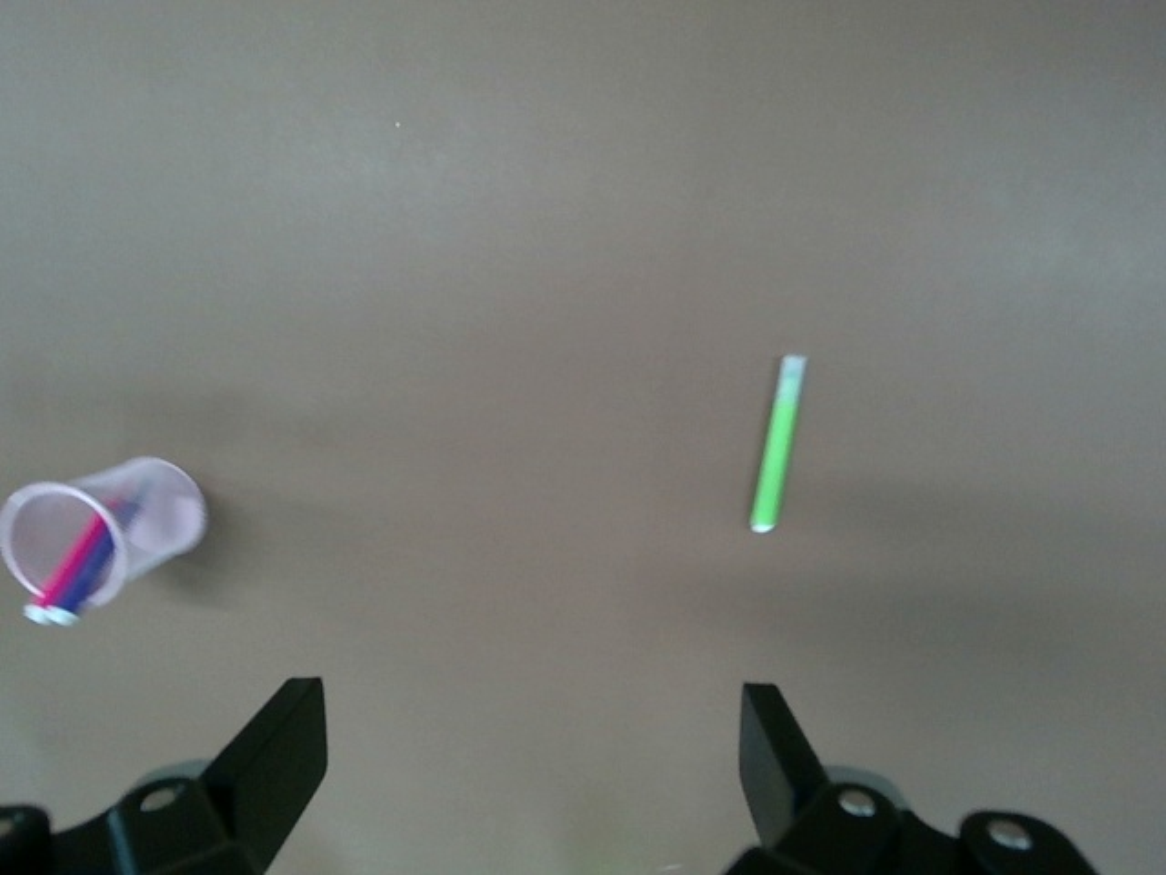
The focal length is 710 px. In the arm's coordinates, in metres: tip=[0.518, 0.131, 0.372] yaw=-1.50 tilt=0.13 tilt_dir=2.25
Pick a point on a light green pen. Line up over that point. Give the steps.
Light green pen: pixel (775, 460)
Spot straight below the gripper: (619, 426)
Gap right in the picture ≈ 0.115 m
Gap up in the picture ≈ -0.023 m
Picture right, in the arm's axes = (cos(yaw), sin(yaw)) = (cos(-1.50), sin(-1.50)) = (0.071, -0.997)
Picture up, in the arm's axes = (-sin(yaw), cos(yaw)) = (0.997, 0.071)
Move = gap right × picture right + gap up × picture up = 0.115 × (0.071, -0.997) + (-0.023) × (0.997, 0.071) = (-0.015, -0.116) m
Goal = tip + move = (0.518, 0.131) + (-0.015, -0.116) = (0.503, 0.015) m
Distance to move = √((-0.015)² + (-0.116)²) = 0.117 m
Already lined up (within 0.02 m)? 0.117 ≥ 0.02, so no
